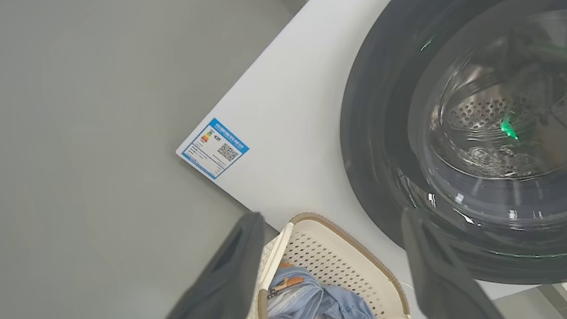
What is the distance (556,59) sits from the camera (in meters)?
0.35

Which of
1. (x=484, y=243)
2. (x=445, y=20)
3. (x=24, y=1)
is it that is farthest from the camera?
(x=24, y=1)

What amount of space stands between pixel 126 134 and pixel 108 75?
109mm

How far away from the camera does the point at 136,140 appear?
0.57 m

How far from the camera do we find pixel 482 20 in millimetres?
317

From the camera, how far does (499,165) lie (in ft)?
1.50

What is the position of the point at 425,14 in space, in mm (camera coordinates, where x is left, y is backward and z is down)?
(-134, -314, -139)

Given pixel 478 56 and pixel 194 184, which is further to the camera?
pixel 194 184

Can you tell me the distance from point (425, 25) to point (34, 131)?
48.3cm

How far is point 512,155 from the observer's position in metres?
0.44

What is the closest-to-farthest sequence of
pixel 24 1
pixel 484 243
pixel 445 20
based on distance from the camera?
pixel 445 20
pixel 484 243
pixel 24 1

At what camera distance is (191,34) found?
2.519 ft

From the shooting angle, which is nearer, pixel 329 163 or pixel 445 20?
pixel 445 20

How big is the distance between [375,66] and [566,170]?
31.8 centimetres

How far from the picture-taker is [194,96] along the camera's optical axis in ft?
2.25

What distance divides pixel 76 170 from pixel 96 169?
0.079 ft

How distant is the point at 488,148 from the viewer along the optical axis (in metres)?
0.45

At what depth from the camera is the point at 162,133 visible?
0.60 metres

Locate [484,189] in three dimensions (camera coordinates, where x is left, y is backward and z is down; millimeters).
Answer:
(-295, -475, 45)

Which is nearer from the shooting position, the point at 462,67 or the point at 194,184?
the point at 462,67

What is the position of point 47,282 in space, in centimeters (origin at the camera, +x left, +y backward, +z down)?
(25.1, -41.0, 13.2)

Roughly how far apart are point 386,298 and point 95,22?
0.68 metres

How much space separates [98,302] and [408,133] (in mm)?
412
